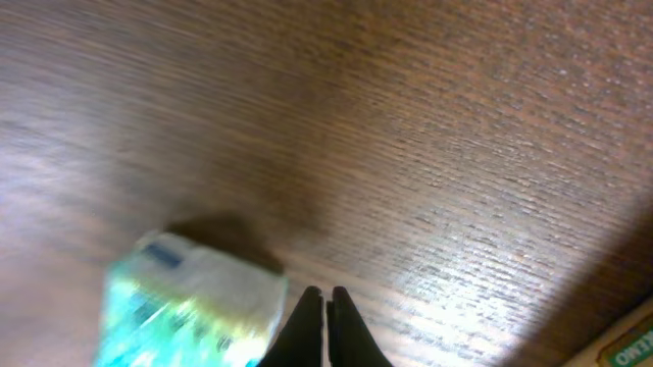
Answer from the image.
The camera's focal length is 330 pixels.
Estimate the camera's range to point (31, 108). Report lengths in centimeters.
10.7 centimeters.
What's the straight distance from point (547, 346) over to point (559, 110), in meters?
0.085 meters.
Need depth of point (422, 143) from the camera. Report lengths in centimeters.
9.7 centimeters.
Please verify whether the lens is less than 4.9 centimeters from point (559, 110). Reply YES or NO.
NO.
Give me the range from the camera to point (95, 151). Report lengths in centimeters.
11.0 centimeters.
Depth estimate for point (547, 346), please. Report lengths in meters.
0.118 meters.
